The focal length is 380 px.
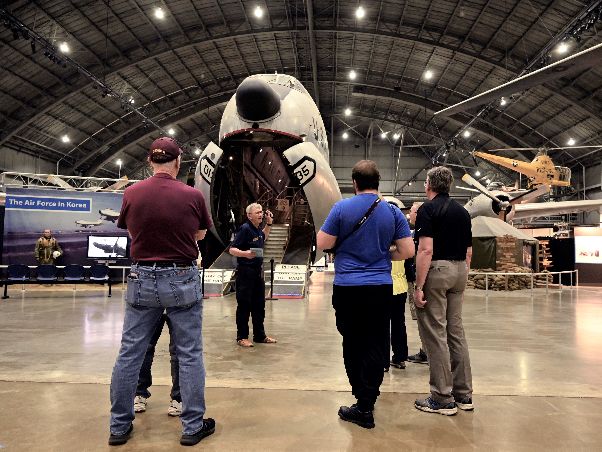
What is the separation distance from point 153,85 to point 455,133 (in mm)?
20661

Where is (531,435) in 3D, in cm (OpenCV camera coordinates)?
(145, 132, 235)

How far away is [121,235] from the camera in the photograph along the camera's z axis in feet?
42.2

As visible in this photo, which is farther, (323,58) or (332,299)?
(323,58)

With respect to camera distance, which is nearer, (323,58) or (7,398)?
(7,398)

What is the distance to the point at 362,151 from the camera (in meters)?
33.5

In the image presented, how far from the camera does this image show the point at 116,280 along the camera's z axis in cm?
1223

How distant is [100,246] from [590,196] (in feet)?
101

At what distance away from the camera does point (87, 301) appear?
8858 mm

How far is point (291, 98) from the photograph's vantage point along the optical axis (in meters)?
10.5

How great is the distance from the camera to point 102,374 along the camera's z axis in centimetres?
355

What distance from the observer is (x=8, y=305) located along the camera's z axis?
8.21 m

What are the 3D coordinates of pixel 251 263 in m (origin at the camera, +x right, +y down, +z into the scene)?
(-0.62, 0.48, 4.80)

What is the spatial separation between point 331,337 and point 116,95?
64.6 feet

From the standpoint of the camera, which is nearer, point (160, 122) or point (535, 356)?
point (535, 356)

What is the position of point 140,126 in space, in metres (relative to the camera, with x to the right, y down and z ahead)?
(-10.54, -6.54, 25.29)

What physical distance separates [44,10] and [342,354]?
18922 mm

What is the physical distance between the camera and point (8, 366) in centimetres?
378

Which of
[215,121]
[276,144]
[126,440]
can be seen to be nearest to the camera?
[126,440]

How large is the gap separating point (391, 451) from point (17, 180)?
28.9 m

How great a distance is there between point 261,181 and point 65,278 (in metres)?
7.31

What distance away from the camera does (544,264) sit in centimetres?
1610

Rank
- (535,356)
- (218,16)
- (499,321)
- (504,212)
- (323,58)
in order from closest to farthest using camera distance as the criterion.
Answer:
(535,356) → (499,321) → (504,212) → (218,16) → (323,58)
